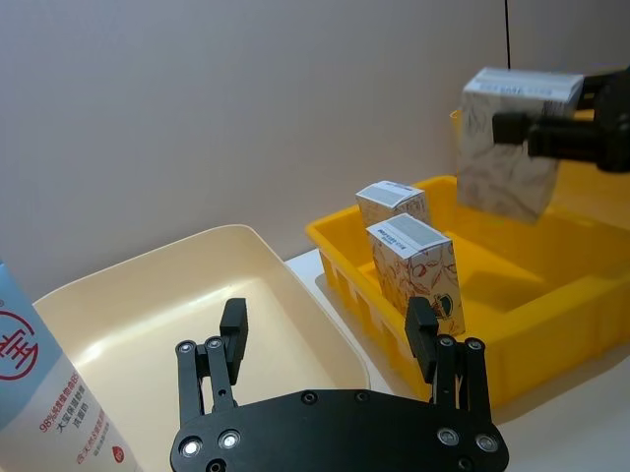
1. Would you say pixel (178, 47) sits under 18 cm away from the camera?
No.
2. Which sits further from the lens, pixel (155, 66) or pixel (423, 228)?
Farther: pixel (155, 66)
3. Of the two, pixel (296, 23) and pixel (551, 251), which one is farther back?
Pixel (296, 23) sits farther back.
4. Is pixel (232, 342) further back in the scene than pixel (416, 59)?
No.
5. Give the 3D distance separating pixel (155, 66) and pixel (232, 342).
Approximately 34.4 cm.
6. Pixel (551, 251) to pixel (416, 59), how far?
About 30.5 cm.
